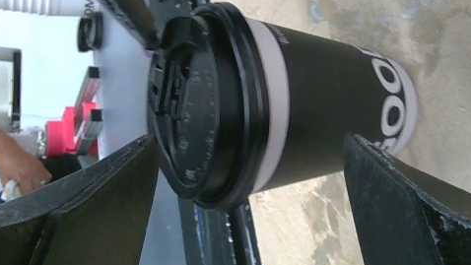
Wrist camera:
The gripper needs to line up with the black lid near (207, 105); what side-to-side move does that take in centimeters?
Answer:
Left by 1.6 cm
The gripper needs to line up with the cup near (255, 102); what side-to-side move does that take in centimeters?
Answer:
Right by 0.2 cm
Along the gripper's forward direction, how far do the fingertips have left to the black lid near (207, 105) in centimeters?
Answer:
0.8 cm
